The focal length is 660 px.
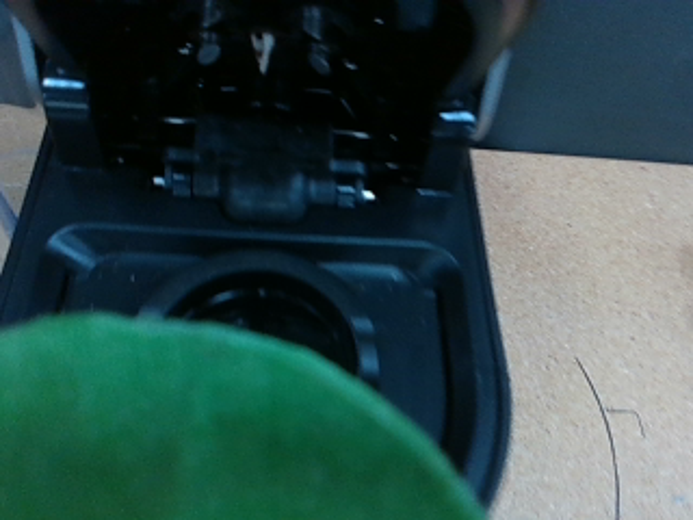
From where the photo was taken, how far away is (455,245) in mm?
176

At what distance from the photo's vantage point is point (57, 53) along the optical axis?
0.141m

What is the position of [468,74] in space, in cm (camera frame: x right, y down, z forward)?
(2.4, -4.0, 14.3)

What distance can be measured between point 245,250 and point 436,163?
55 mm

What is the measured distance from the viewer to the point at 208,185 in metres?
0.173

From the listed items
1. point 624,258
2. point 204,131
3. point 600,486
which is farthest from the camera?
point 624,258

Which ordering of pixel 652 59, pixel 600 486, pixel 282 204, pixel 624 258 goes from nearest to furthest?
pixel 282 204, pixel 600 486, pixel 652 59, pixel 624 258

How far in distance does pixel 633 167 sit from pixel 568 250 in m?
0.119

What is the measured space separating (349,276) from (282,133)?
0.045 meters

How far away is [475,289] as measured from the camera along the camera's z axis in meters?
0.170

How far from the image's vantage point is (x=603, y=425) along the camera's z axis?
0.447 m

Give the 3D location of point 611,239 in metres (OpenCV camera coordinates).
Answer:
(0.204, -0.016, 0.535)

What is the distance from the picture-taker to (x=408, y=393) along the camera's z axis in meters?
0.162

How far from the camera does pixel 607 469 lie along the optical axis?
431mm

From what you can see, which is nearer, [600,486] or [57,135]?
[57,135]

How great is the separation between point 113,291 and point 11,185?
15.16 inches

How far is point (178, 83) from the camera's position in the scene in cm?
17.7

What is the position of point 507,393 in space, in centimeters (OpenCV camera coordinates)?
(3.5, 3.1, 15.5)

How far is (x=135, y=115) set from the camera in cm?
18.3

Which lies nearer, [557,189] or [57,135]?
[57,135]

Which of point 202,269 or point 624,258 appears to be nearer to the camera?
point 202,269

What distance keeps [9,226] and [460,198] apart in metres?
0.155

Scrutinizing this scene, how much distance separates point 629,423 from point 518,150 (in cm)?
24.2
